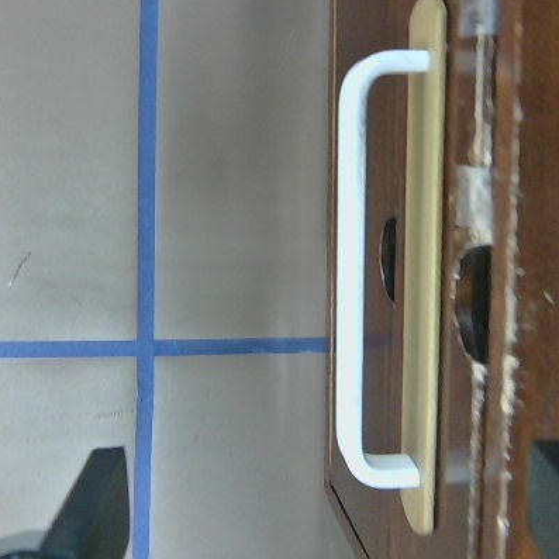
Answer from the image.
### How much should the hand move in the plane at right angles to the fingers to point right at the white handle? (in centimeters) Format: JSON Count right and down as positive.
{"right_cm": 2.8, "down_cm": 4.7}

### Along the line the hand is pointing, how far ahead of the fingertips does the white handle lie? (in centimeters) Format: JSON
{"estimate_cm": 8.5}

